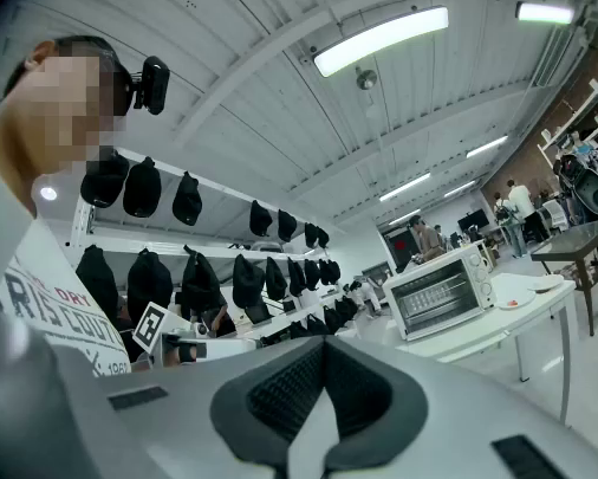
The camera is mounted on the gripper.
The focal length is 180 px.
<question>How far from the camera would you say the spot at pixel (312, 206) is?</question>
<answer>I'd say 3.86 metres.</answer>
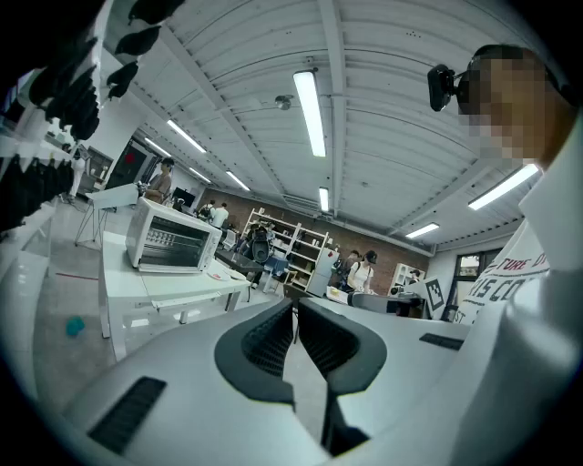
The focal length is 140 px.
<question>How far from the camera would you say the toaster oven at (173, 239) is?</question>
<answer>I'd say 0.54 metres.</answer>
